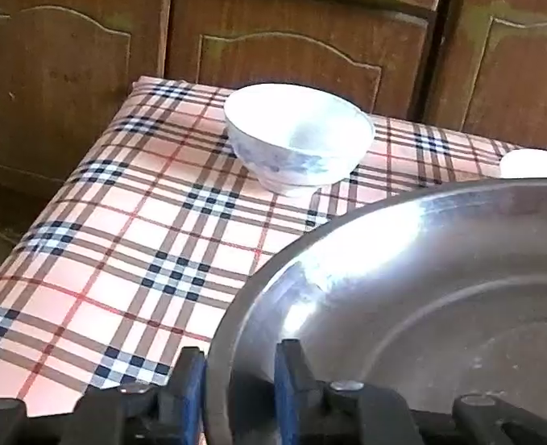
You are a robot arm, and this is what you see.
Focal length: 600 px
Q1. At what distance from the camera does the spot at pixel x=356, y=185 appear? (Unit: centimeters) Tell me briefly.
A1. The z-distance from the camera to the spot at pixel x=356, y=185 is 56.4 cm.

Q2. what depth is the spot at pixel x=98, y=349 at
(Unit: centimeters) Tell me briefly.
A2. Looking through the camera, the spot at pixel x=98, y=349 is about 35.0 cm away.

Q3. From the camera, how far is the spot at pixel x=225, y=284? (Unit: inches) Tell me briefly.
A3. Along the camera's viewing axis, the spot at pixel x=225, y=284 is 16.7 in out.

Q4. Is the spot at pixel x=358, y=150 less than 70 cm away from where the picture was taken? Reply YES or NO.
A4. YES

